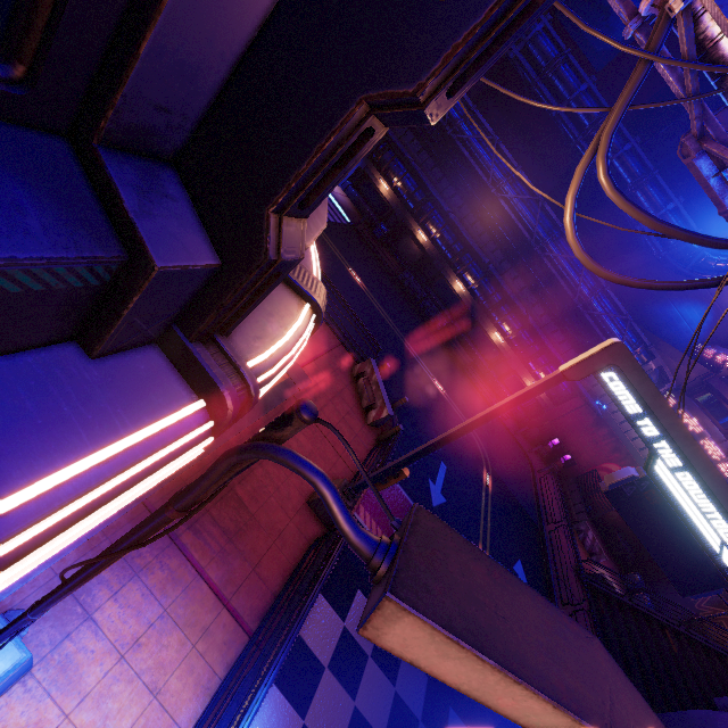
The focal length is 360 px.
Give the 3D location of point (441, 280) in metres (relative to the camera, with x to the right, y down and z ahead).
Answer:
(6.45, -6.92, 30.11)

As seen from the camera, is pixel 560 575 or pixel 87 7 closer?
pixel 87 7

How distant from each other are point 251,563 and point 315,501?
208 cm

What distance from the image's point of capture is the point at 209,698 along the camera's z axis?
5.34 metres

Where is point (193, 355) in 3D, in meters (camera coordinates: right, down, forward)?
(-1.05, -0.05, 2.25)

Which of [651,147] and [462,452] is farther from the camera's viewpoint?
[651,147]

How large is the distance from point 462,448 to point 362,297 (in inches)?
377

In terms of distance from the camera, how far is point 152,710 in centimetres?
484

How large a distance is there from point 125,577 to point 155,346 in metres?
5.02

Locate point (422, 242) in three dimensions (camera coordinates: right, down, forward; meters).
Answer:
(4.68, -9.69, 29.11)

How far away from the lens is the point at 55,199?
1460 millimetres

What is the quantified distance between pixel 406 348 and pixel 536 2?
1933 cm

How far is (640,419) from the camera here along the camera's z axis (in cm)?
615

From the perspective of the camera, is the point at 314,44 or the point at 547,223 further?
the point at 547,223

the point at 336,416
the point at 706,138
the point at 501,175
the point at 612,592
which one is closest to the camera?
the point at 706,138

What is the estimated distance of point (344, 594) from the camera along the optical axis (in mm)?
8336

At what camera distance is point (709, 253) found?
82.3 ft

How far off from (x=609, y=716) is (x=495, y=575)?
1.36ft

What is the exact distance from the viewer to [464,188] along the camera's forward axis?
95.0ft

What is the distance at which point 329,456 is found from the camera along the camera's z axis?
1030 cm

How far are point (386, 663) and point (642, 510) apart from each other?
628 centimetres

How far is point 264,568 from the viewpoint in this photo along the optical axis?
707 centimetres

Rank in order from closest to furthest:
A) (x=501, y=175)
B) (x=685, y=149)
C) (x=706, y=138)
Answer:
(x=706, y=138) → (x=685, y=149) → (x=501, y=175)
